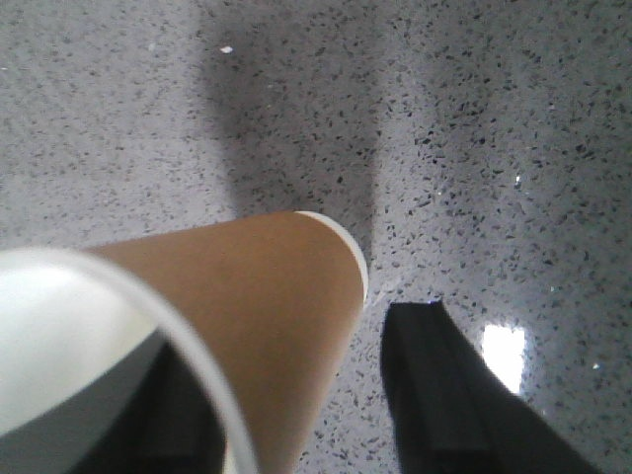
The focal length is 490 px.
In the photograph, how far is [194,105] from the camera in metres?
0.238

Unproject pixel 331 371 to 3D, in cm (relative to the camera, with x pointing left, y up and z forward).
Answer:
(-0.8, -4.5, 14.4)

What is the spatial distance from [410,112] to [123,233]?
16.4 cm

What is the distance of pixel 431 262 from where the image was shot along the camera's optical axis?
207 mm

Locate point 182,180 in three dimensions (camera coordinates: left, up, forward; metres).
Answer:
(0.062, 0.020, 0.246)

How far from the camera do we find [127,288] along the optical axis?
0.091 metres

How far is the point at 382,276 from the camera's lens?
21.6 cm

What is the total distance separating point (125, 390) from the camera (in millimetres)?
71

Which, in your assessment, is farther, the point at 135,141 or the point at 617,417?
the point at 135,141

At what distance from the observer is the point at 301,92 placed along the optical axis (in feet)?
0.716

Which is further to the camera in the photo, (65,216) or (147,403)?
(65,216)

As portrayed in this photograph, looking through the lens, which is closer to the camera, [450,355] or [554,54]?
[450,355]

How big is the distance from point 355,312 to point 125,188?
5.67 inches

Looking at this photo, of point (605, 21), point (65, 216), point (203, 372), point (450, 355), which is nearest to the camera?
point (203, 372)

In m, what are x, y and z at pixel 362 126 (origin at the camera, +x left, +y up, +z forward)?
(-0.025, 0.040, 0.210)

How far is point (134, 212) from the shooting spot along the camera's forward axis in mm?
260

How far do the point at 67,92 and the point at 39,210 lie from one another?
0.073 m

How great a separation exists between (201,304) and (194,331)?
0.015 metres

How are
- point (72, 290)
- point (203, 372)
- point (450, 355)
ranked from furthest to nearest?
point (72, 290)
point (450, 355)
point (203, 372)

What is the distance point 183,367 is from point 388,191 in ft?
0.475

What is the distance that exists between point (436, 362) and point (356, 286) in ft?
0.345

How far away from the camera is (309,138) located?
22.0 cm

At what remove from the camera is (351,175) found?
0.215 metres
